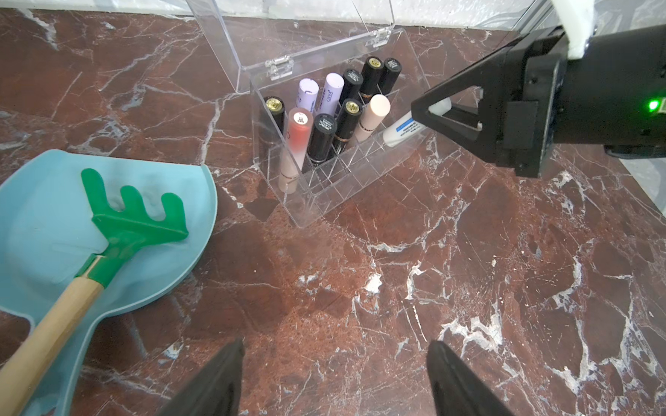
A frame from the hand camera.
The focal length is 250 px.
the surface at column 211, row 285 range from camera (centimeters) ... 21.0
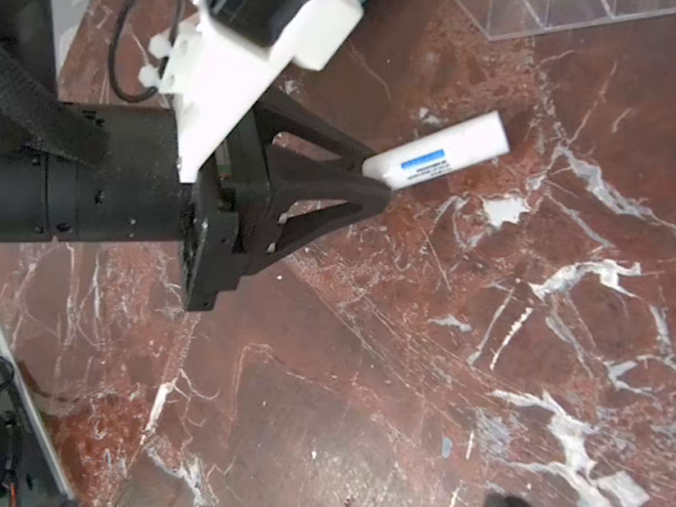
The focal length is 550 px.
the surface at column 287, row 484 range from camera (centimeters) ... 32.2
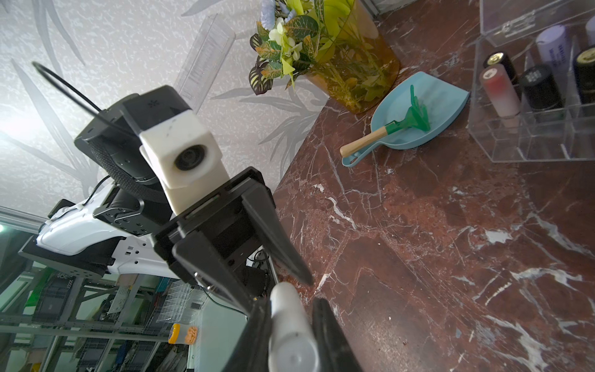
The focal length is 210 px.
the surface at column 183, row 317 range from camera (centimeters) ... 85.9
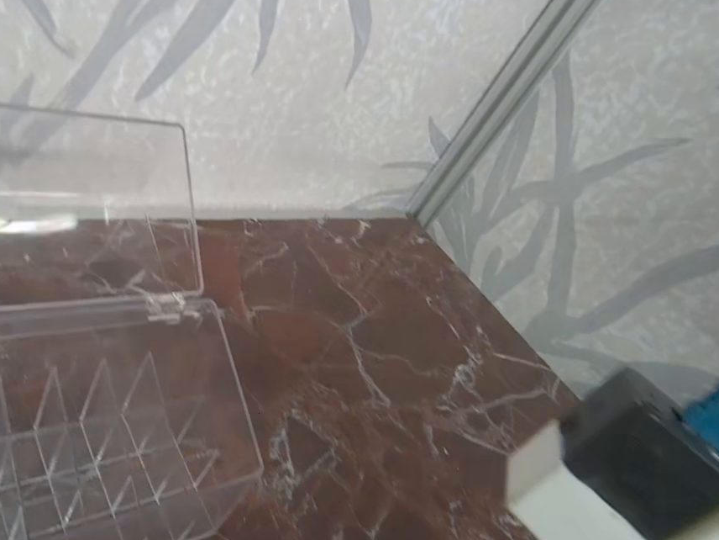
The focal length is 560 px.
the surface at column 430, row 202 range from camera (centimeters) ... 85.4
